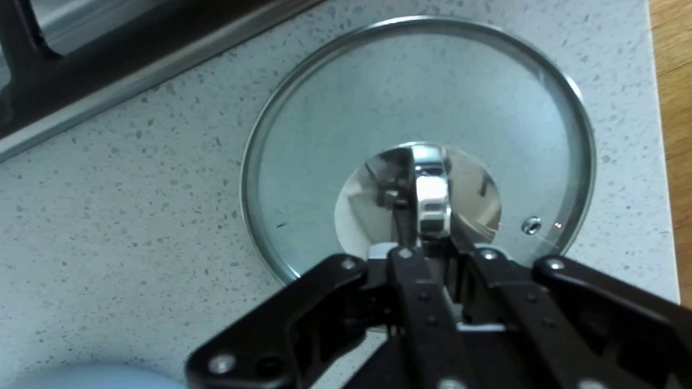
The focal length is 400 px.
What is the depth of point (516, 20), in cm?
18.2
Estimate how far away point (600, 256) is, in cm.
23.9
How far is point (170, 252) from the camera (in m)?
0.220
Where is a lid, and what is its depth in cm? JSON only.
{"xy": [431, 80], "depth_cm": 19.2}
